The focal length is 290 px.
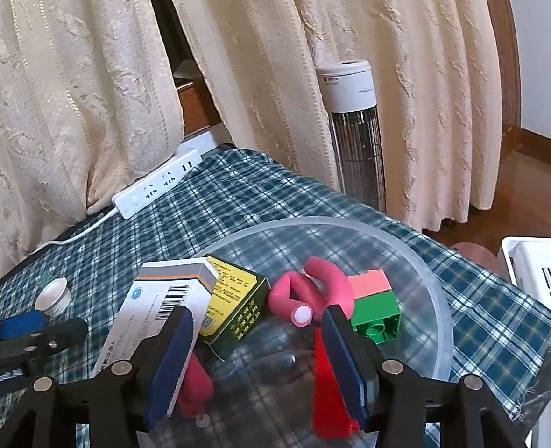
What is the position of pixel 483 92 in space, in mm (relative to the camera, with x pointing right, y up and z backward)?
(841, 534, -847)

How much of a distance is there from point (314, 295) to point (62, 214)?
527mm

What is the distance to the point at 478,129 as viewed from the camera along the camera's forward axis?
94.0cm

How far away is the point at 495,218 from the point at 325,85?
1.216 m

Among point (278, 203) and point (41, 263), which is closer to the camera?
point (278, 203)

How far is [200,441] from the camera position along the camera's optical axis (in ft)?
0.470

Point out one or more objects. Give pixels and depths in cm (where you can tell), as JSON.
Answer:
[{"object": "pink foam curler", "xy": [338, 289], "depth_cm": 17.2}, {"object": "white cardboard medicine box", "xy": [159, 300], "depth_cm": 16.6}, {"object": "clear round plastic bowl", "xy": [440, 300]}, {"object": "green-and-pink toy brick", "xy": [374, 305], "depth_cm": 16.3}]

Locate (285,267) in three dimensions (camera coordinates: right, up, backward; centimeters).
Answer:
(0.9, -3.9, -25.9)

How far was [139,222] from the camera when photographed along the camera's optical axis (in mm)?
434

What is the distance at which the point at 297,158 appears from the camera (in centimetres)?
59.5

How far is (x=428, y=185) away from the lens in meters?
0.992

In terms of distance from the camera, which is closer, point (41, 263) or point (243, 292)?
point (243, 292)

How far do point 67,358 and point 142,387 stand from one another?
0.262m

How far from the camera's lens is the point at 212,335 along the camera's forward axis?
177mm

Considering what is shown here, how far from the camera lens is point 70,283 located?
345 mm

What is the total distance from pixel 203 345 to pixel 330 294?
3.59 inches

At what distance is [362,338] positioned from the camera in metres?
0.090

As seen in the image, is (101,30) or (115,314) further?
(101,30)
